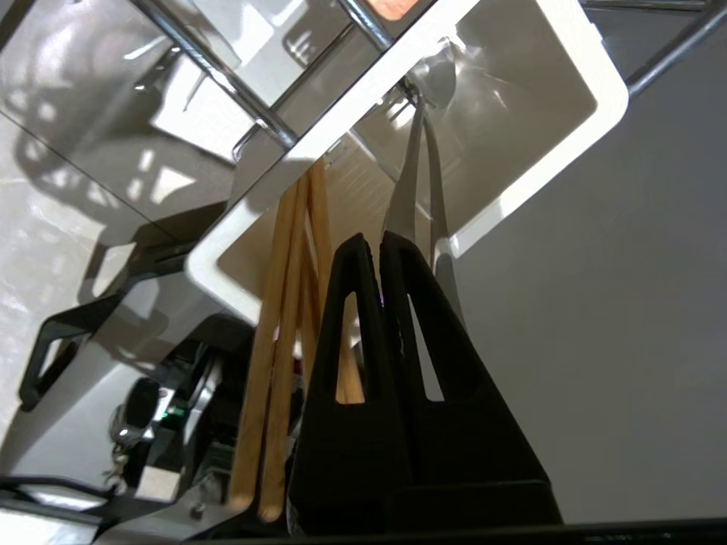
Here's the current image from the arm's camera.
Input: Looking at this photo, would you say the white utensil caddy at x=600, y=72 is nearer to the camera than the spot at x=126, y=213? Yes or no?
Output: yes
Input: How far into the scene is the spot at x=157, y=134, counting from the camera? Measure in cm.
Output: I'd say 72 centimetres.
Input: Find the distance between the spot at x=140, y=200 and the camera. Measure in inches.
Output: Close to 30 inches.
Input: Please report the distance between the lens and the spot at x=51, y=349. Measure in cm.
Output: That's 58 centimetres.
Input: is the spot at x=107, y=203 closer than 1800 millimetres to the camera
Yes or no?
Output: yes
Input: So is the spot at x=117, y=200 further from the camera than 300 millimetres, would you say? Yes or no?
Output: yes
